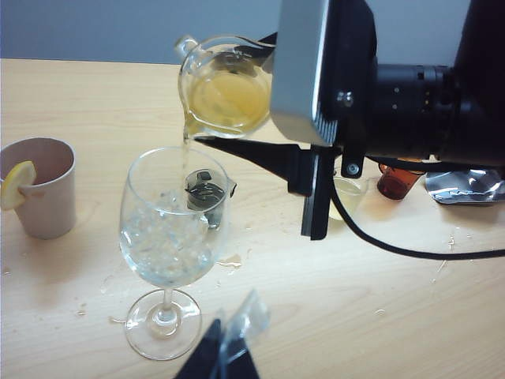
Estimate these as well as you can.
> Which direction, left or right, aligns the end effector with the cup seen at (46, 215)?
Left.
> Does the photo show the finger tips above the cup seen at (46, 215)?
No.
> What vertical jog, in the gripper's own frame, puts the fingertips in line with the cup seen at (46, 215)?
Down by 12.4 cm.
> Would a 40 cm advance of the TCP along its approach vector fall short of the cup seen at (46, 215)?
No.
